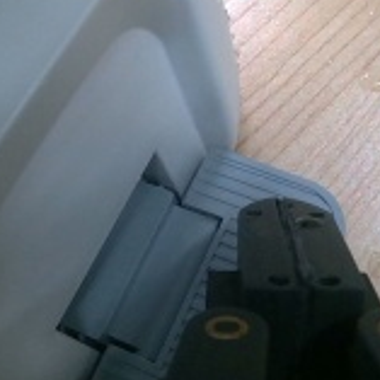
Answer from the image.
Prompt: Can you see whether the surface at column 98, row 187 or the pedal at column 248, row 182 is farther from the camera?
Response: The pedal at column 248, row 182.

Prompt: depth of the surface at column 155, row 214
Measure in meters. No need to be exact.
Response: Approx. 0.12 m.

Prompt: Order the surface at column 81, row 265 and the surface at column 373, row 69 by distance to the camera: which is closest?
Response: The surface at column 81, row 265.

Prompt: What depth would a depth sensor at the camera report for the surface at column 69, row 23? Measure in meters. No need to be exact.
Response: Approx. 0.07 m.

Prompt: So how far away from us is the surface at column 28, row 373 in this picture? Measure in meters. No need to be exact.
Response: Approx. 0.09 m.

